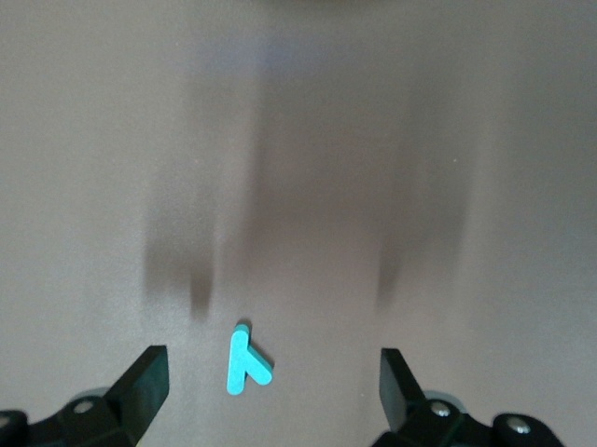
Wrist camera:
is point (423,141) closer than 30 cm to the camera yes
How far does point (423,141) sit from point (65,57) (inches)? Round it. 7 in
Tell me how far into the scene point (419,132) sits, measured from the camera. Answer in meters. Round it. 0.18 m
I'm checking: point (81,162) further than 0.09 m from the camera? yes
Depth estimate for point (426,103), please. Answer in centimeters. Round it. 18 cm
